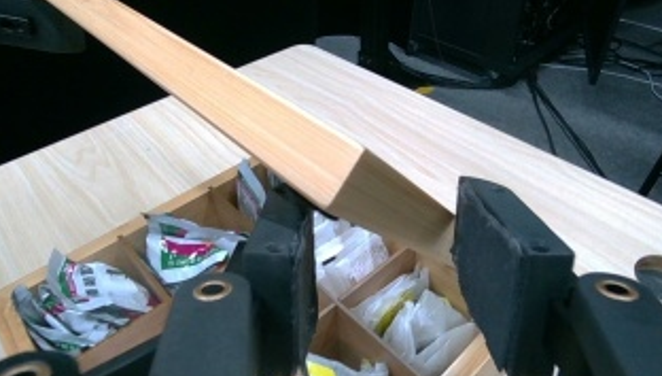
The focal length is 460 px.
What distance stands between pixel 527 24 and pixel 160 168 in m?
1.57

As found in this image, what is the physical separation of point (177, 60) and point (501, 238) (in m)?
0.08

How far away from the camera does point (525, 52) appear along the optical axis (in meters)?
1.70

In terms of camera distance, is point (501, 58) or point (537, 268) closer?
point (537, 268)

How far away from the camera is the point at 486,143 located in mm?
493

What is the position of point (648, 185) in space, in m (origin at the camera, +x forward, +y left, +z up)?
(1.109, -0.786, 0.005)

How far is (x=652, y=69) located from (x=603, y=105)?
0.41 metres

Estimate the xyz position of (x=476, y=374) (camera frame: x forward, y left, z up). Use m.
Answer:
(0.232, -0.074, -0.095)

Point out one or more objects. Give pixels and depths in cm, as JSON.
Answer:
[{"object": "lid", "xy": [215, 96], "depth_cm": 9.0}]

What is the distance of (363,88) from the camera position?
0.59m

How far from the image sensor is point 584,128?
155.5 centimetres

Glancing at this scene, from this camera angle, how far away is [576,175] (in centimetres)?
44.9

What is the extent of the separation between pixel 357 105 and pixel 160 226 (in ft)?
1.03

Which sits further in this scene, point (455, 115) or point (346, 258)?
point (455, 115)

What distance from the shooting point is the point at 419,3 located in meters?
1.73

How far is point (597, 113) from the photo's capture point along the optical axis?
161.4 centimetres

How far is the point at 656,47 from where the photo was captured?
6.284ft

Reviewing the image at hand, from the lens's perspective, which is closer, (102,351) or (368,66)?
(102,351)
